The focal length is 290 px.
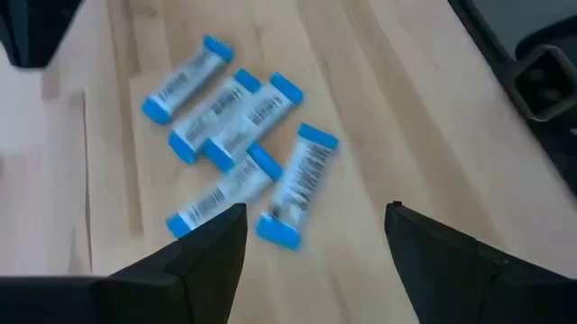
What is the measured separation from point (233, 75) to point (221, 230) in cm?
23.0

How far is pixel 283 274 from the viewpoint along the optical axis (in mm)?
209

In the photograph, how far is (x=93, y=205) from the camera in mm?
240

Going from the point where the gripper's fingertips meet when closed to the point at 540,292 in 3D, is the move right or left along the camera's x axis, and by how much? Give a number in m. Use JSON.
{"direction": "right", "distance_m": 0.031}

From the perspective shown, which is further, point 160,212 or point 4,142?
point 4,142

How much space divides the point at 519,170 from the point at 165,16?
36.4 centimetres

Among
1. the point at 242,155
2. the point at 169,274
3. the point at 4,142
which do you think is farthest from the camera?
the point at 4,142

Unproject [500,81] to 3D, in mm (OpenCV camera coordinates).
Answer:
(179, -72, 247)

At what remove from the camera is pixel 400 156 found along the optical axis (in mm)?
232

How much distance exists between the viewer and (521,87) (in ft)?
0.775

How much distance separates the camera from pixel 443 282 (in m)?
0.072

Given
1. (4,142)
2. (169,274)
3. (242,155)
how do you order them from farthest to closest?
(4,142) > (242,155) > (169,274)

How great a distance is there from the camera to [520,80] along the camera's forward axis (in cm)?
23.8

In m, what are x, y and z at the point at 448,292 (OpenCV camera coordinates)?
(0.038, 0.031, 0.071)

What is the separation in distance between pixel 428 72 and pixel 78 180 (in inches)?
12.89

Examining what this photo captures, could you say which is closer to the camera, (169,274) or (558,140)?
(169,274)

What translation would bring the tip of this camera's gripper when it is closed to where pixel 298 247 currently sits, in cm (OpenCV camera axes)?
(-0.4, 4.1, 10.5)

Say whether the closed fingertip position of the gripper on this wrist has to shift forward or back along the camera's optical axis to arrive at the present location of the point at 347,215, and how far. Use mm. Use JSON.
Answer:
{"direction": "forward", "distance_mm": 110}

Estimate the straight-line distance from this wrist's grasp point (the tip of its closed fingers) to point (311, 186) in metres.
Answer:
0.118

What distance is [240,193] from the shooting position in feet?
0.739

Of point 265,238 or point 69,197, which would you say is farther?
point 69,197

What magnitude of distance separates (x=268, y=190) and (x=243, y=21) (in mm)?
188

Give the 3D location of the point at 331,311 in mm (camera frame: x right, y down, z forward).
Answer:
(28, 101, 199)

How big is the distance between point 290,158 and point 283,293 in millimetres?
102

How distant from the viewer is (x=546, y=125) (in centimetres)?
22.7

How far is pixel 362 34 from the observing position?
0.941ft

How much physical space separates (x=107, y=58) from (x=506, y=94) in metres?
0.381
